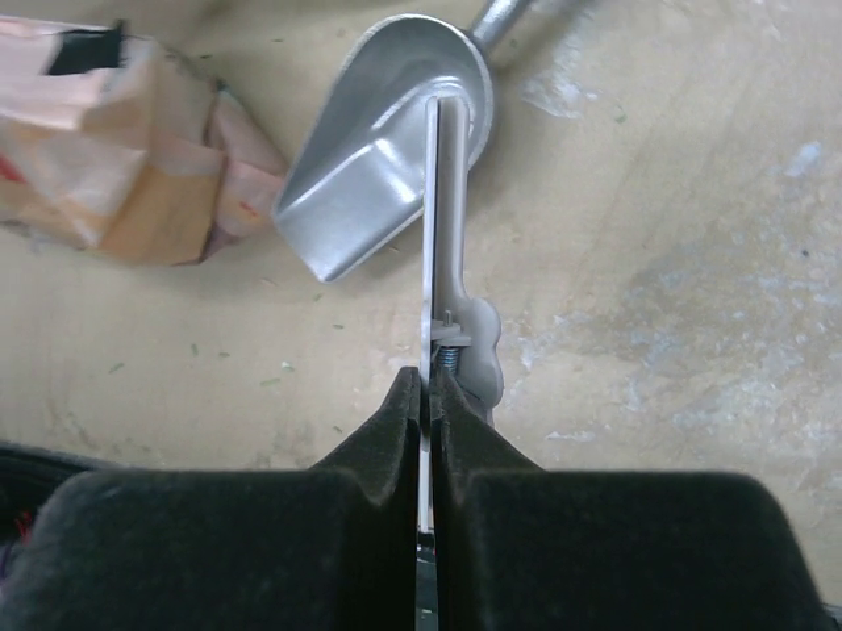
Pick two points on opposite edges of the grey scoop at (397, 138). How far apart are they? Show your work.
Physical size: about 13.6 cm
Edges: (327, 281), (453, 26)
Size in the image = sqrt((453 - 327)^2 + (281 - 26)^2) = 284 px
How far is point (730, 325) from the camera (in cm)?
23.8
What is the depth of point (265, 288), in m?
0.334
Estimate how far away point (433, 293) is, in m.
0.154
